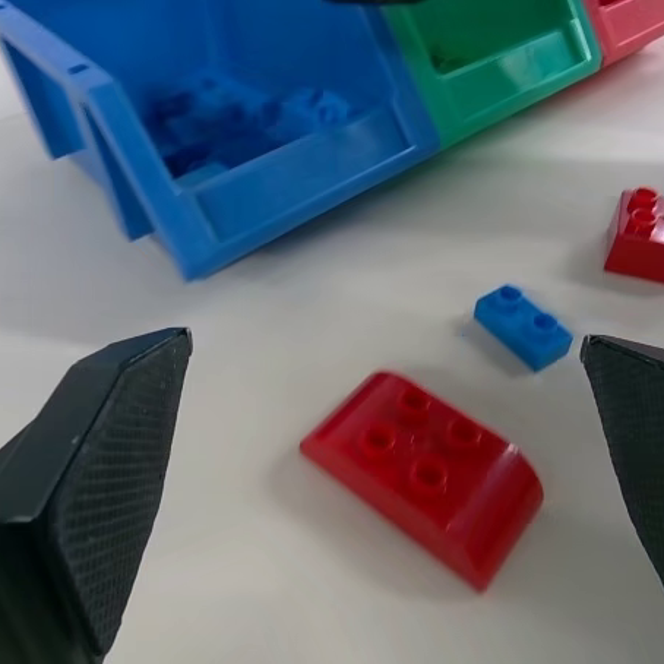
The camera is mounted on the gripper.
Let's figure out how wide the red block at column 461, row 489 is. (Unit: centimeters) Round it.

3 cm

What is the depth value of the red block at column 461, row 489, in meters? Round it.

0.15 m

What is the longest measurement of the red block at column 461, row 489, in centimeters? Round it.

6 cm

